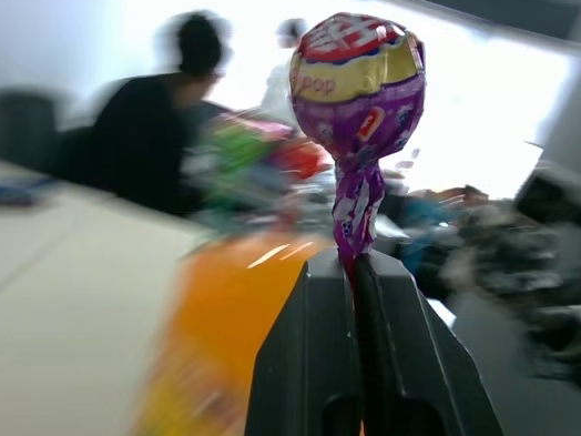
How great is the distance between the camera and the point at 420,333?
2.53 inches

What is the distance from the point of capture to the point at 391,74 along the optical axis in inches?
3.28

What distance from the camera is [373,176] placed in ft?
0.300

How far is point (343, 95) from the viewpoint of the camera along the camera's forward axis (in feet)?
0.276

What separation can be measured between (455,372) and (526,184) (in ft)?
1.082

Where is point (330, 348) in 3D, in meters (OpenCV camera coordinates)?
(0.006, 0.019, 0.061)

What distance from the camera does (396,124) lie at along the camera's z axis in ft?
0.278

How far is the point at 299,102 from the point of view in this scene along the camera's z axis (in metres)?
0.091

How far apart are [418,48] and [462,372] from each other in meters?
0.062

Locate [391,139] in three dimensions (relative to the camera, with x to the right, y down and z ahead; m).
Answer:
(0.020, -0.015, 0.086)

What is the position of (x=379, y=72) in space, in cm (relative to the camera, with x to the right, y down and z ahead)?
(1.7, -2.8, 8.3)

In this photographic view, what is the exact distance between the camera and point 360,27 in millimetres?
87

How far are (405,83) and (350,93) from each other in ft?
0.035

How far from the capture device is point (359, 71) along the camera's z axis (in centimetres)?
8.4

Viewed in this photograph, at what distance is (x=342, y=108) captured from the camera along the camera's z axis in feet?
0.278

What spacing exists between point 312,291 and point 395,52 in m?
0.049
